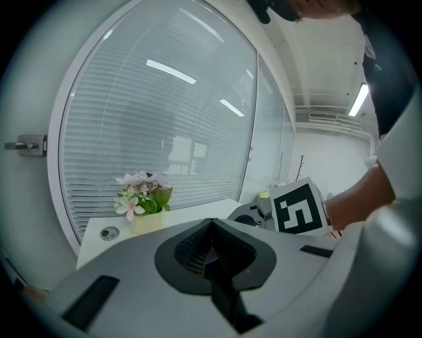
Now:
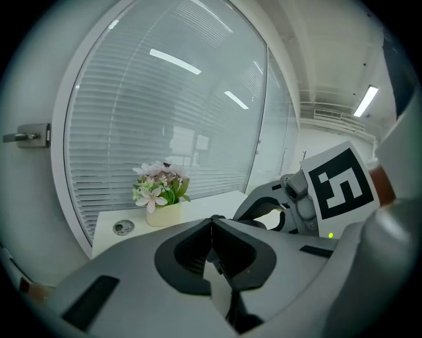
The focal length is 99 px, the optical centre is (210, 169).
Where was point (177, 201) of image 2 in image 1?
[160, 209]
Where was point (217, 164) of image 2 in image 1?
[206, 172]
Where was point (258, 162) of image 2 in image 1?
[252, 168]
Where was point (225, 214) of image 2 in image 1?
hidden
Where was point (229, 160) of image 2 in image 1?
[219, 168]
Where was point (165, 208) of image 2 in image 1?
[147, 216]
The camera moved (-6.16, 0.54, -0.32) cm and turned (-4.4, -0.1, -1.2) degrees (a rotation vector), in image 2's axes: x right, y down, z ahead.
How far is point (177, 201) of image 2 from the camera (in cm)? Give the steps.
Same point in image 1: (160, 209)
Lens distortion: too large to triangulate
Depth by eye ≈ 32.0 cm
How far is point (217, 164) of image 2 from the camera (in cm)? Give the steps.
Same point in image 1: (206, 172)
Lens distortion: small
Corrected for the turn = (206, 172) rotated by (4.4, 0.1, 1.2) degrees = (206, 164)
Shift in x = 206 − 217 = -11 px
Pixels from centre = 206 − 210 = -4 px
Depth = (focal length × move right − pixels from centre × move ahead) ÷ shift = (99 × (-6.16) − (-4) × (-0.32)) ÷ (-11) = (-609.84 − 1.28) ÷ (-11) = -611.12 ÷ (-11) = 55.6 cm
